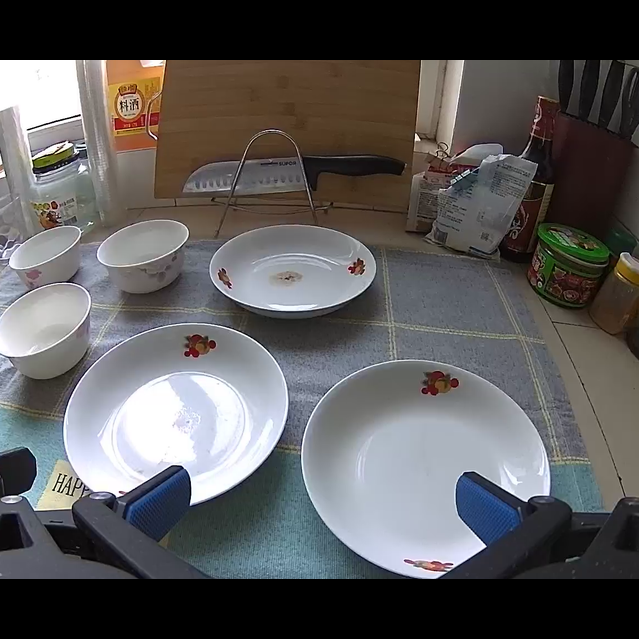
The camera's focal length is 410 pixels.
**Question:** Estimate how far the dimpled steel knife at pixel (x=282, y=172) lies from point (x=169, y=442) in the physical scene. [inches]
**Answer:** 14.5 in

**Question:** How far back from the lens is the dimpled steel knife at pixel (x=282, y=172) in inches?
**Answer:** 20.2 in

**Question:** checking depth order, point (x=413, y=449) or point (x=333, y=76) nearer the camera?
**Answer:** point (x=413, y=449)

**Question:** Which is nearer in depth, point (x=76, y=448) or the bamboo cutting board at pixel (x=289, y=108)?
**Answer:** point (x=76, y=448)

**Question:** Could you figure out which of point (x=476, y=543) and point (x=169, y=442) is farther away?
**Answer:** point (x=169, y=442)

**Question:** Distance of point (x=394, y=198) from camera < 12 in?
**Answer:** no

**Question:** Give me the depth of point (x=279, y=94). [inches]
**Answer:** 19.4 in

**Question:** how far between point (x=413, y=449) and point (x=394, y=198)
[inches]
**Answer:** 13.8 in

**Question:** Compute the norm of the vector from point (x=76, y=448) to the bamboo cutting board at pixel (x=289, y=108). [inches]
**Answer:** 18.4 in

